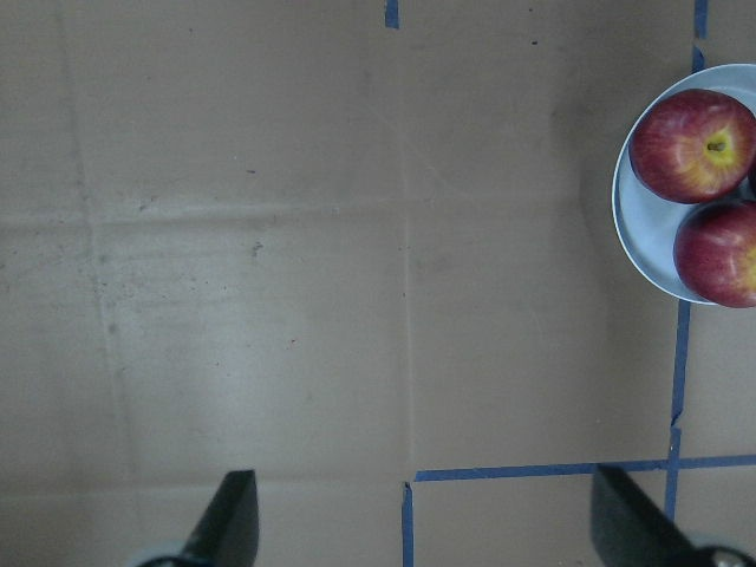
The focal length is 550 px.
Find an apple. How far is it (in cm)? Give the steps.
Pixel: (693, 142)
Edge pixels: (692, 89), (692, 202)
Span in the image = 202 - 89 = 113 px
Real span: about 7.8 cm
Distance = focal length * real span / span in the image = 550 * 7.8 / 113 = 38.0 cm
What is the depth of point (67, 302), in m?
0.45
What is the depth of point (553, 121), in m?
0.43
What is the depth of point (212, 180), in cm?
43.2
